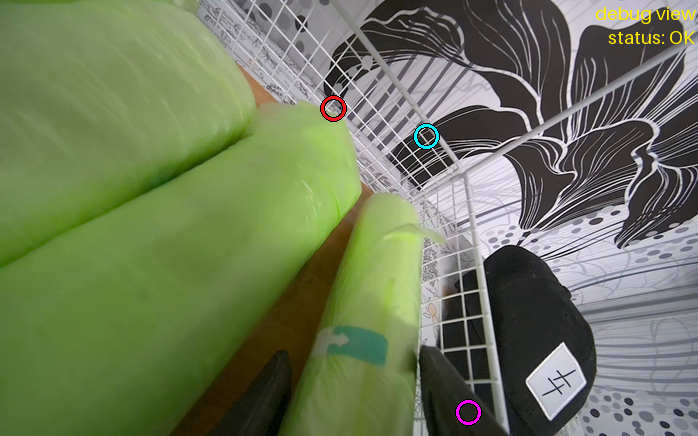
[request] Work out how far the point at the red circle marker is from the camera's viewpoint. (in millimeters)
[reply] 266 mm
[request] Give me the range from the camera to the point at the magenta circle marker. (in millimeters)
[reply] 63 mm
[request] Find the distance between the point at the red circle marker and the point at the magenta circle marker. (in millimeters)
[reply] 264 mm
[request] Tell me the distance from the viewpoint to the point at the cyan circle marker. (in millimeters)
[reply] 293 mm
